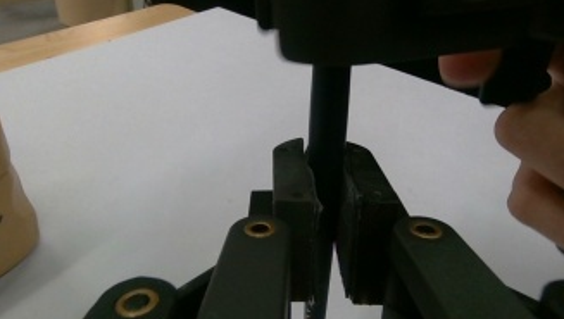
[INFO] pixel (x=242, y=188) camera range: 27 cm
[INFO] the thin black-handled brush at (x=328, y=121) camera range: 9 cm
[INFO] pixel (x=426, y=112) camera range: 39 cm
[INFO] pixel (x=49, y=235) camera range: 22 cm
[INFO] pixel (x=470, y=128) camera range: 38 cm
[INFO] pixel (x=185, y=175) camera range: 27 cm
